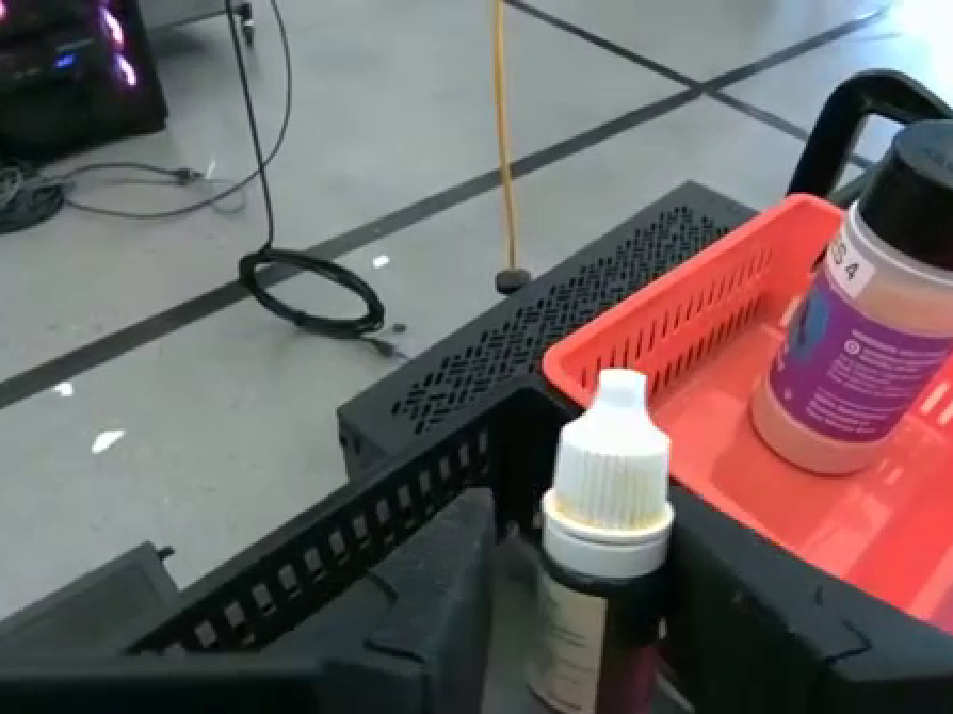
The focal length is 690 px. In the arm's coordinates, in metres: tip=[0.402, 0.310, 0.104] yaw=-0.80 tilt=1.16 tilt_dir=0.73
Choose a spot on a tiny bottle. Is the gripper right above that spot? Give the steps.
Tiny bottle: pixel (595, 542)
Spot straight below the gripper: (568, 511)
Offset right in the image ≈ 0.001 m
Offset up in the image ≈ -0.015 m
Image right, in the arm's axes = (cos(yaw), sin(yaw)) = (cos(-0.80), sin(-0.80)) = (0.697, -0.717)
Image up, in the arm's axes = (-sin(yaw), cos(yaw)) = (0.717, 0.697)
Move = offset right * image right + offset up * image up = 0.001 * (0.697, -0.717) + (-0.015) * (0.717, 0.697) = (-0.010, -0.011) m
New position = tip + move = (0.402, 0.310) + (-0.010, -0.011) = (0.392, 0.299) m
Distance to move = sqrt((-0.010)^2 + (-0.011)^2) = 0.015 m
Lined up (within 0.02 m)? 0.015 < 0.02, so yes
